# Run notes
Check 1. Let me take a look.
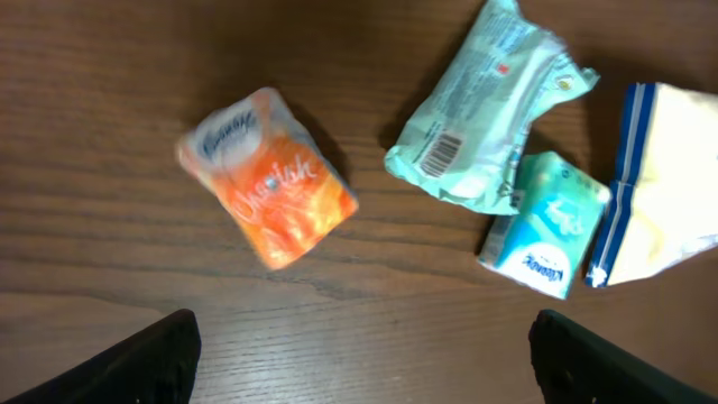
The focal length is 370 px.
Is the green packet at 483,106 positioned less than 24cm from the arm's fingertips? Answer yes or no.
Yes.
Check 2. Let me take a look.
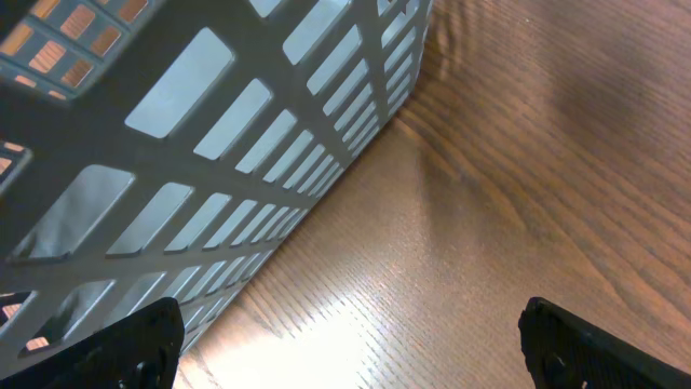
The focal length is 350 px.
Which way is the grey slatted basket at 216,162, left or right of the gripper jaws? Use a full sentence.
From the hand's current position, the grey slatted basket at 216,162 is to the left.
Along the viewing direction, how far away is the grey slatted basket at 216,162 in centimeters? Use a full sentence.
The distance between the lens and the grey slatted basket at 216,162 is 10.1cm.
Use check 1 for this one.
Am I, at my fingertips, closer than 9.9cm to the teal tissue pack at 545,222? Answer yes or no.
No.
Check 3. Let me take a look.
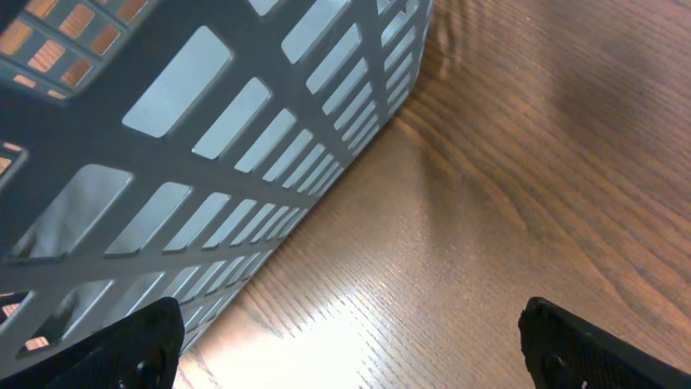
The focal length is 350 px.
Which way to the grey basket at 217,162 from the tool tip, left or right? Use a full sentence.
The side of the gripper that the grey basket at 217,162 is on is the left.
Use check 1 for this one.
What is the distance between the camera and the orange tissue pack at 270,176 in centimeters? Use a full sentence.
The orange tissue pack at 270,176 lies at roughly 15.9cm from the camera.
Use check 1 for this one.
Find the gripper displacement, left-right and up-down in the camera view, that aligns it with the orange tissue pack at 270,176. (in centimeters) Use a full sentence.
The sideways and vertical offset from the gripper's axis to the orange tissue pack at 270,176 is 3.9cm to the left and 1.2cm up.
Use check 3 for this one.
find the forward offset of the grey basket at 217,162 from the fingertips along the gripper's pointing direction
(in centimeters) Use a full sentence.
Depth-wise, along the approach, the grey basket at 217,162 lies in front of the fingers by 2.4cm.
